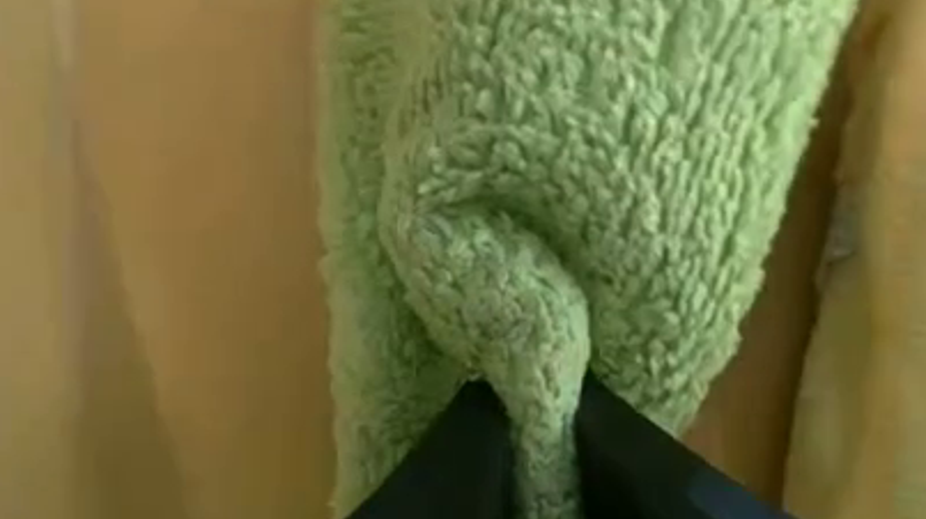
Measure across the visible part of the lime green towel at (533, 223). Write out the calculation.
Actual size ≈ 6.4 cm
Edges: (320, 150), (755, 299)
Apparent size = √((755 - 320)² + (299 - 150)²) = 460 px
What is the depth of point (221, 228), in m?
0.123
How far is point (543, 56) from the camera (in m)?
0.090
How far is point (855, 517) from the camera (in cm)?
10.8
